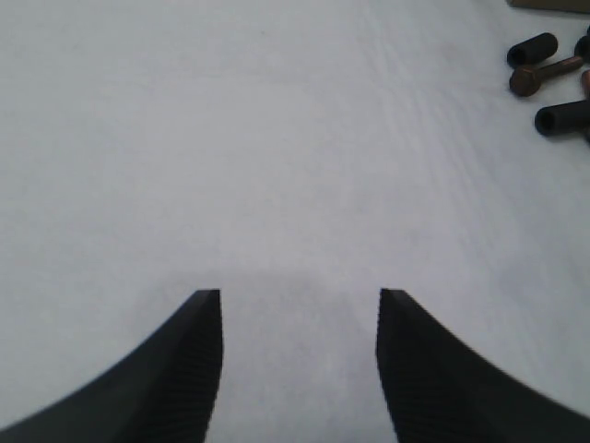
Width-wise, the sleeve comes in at 1.7 cm.
